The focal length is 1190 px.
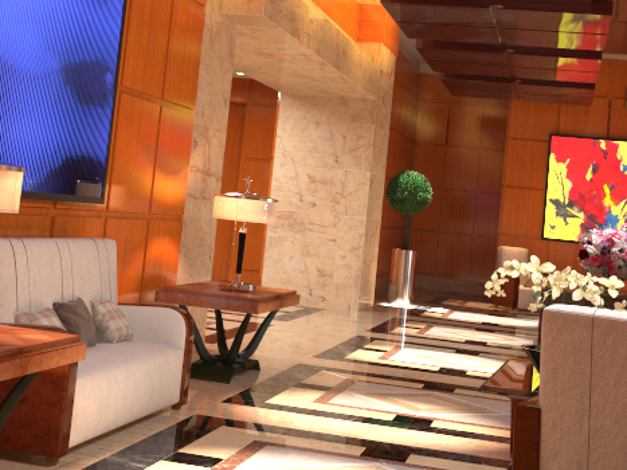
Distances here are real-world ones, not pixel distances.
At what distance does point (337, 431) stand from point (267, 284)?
29.3ft

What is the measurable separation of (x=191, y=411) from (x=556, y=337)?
301cm

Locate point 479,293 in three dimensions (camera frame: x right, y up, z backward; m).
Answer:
(3.03, -1.04, -22.11)

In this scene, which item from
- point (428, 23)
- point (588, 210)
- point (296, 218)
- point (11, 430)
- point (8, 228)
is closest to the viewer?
point (11, 430)

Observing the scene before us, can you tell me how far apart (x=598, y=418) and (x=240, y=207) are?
4142mm

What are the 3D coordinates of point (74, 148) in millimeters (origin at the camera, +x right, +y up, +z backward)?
(-1360, 490, -6717)

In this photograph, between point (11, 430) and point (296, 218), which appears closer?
point (11, 430)

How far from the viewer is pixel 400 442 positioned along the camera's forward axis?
6772 millimetres

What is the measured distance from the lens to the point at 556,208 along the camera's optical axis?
1959cm

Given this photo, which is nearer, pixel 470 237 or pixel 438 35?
pixel 438 35

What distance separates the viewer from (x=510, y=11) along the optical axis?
11188 mm

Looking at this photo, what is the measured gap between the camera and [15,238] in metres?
5.79

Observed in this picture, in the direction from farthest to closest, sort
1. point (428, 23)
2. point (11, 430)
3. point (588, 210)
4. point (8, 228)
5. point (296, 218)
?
point (588, 210)
point (296, 218)
point (428, 23)
point (8, 228)
point (11, 430)

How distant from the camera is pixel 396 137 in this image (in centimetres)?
1989

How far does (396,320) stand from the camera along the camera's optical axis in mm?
14782

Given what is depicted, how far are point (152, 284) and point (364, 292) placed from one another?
303 inches

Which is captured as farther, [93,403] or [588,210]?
[588,210]

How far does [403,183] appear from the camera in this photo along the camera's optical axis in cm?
1753

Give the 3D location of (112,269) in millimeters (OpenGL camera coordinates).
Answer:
(-1154, -194, -6846)

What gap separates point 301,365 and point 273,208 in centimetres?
169

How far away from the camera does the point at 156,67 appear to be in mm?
8037

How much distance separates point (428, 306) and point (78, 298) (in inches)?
464

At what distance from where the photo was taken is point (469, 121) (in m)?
22.1
